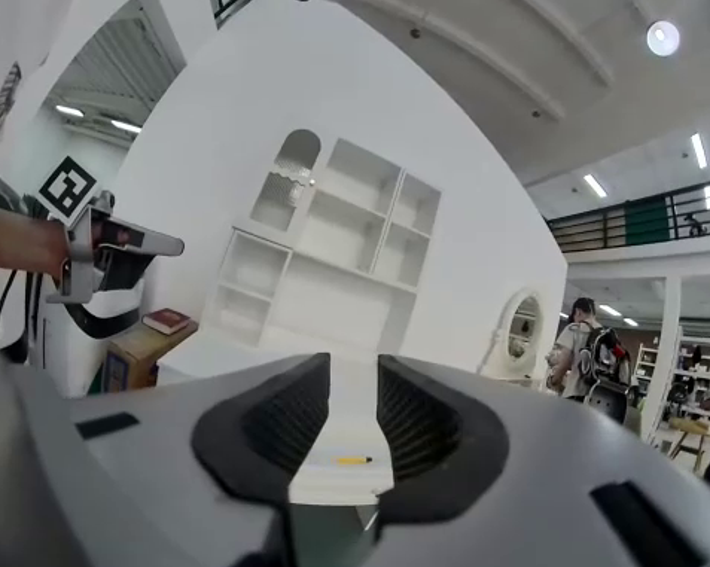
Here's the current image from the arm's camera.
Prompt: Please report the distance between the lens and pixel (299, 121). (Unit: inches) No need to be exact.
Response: approximately 37 inches

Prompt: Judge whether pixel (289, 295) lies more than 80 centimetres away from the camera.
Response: yes

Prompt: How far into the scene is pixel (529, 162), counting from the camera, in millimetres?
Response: approximately 3825 millimetres

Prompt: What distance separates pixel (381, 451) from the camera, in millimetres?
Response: approximately 746 millimetres

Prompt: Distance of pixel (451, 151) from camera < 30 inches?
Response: no

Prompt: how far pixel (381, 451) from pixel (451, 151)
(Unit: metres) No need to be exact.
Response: approximately 1.90 metres

